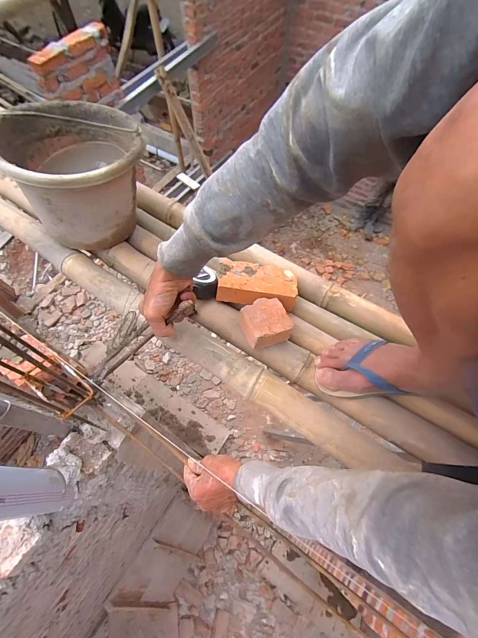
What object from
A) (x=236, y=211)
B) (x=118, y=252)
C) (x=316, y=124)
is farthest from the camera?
(x=118, y=252)

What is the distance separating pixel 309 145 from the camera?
1.021 ft

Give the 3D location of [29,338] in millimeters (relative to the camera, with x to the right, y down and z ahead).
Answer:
(-398, 41, 522)

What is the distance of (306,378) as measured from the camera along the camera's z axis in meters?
0.53

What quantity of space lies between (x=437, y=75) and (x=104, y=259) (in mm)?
631

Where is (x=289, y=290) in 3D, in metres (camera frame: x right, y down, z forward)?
(0.098, -0.052, 0.583)

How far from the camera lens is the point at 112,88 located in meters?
1.91

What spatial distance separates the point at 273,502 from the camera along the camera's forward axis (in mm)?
363

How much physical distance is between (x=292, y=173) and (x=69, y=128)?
58.0cm

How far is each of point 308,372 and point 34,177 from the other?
1.816ft

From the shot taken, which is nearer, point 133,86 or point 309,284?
point 309,284

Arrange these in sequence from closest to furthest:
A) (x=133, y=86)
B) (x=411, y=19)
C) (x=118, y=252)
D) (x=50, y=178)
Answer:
(x=411, y=19) < (x=50, y=178) < (x=118, y=252) < (x=133, y=86)

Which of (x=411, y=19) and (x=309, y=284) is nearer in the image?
(x=411, y=19)

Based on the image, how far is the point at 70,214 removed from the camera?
0.54 meters

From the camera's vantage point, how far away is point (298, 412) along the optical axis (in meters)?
0.48

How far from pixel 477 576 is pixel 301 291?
50.6cm

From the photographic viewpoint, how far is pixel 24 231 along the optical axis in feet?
2.26

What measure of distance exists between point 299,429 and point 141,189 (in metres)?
0.69

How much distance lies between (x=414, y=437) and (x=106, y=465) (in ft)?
2.00

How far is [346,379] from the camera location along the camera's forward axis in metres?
0.49

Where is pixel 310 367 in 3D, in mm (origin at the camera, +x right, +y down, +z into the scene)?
(130, 93, 528)

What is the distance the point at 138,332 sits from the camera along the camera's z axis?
1.729ft

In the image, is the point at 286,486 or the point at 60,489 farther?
the point at 60,489
